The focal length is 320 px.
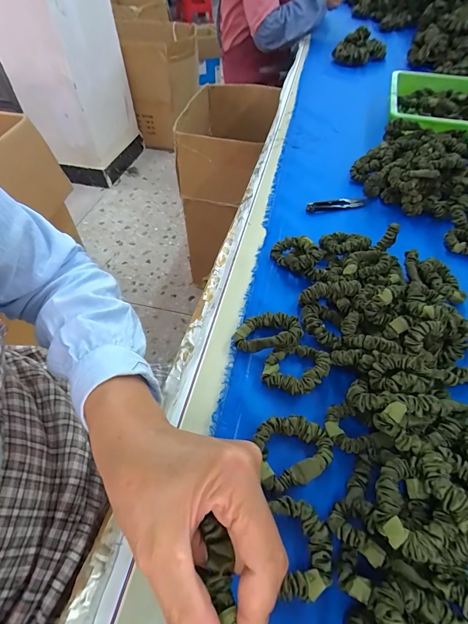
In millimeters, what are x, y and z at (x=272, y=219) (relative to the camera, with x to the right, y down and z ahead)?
(58, -140, 494)

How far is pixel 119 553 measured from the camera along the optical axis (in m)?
0.23

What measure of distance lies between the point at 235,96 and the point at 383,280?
104.6 centimetres

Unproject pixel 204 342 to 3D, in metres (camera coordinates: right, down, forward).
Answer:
(-0.031, 0.033, 0.345)

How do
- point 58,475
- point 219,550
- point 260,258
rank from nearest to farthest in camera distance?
point 219,550, point 58,475, point 260,258

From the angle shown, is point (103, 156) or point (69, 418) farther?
point (103, 156)

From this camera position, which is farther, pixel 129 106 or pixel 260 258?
pixel 129 106

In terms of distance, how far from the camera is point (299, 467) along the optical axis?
0.27m

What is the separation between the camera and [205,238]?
1.12 meters

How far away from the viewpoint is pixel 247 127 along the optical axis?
1.15m

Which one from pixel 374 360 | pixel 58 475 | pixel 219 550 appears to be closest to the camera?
pixel 219 550

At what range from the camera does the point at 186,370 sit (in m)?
0.33

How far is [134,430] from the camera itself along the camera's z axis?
196mm

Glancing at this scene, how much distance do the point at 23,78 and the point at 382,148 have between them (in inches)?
62.13

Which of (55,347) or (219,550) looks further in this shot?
(55,347)

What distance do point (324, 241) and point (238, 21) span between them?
1.05 metres

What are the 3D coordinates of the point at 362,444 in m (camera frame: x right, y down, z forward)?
(0.109, 0.113, 0.276)

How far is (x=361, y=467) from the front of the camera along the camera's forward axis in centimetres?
26.9

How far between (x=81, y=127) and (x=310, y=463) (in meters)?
1.76

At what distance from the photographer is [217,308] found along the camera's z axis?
0.37 m

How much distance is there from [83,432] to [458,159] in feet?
2.07

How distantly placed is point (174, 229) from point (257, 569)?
5.016 ft

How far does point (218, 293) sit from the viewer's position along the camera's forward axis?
1.264 ft
